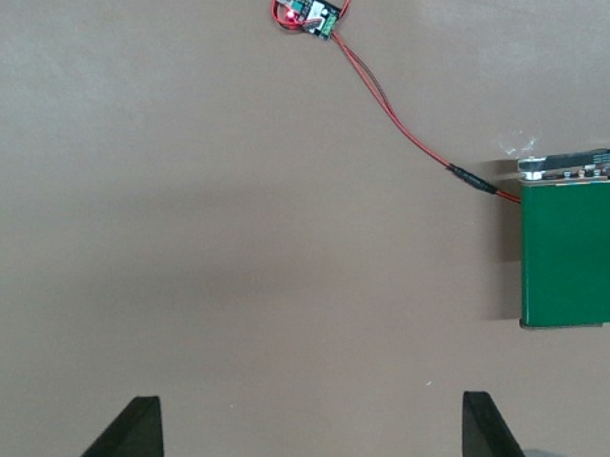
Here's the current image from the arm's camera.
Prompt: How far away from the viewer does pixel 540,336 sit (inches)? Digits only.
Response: 23

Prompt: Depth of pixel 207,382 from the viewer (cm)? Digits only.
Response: 65

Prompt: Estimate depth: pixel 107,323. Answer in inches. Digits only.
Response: 26

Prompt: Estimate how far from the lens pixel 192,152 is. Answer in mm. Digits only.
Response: 582

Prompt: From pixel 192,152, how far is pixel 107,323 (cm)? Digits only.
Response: 24

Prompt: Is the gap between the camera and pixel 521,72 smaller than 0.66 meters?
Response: Yes

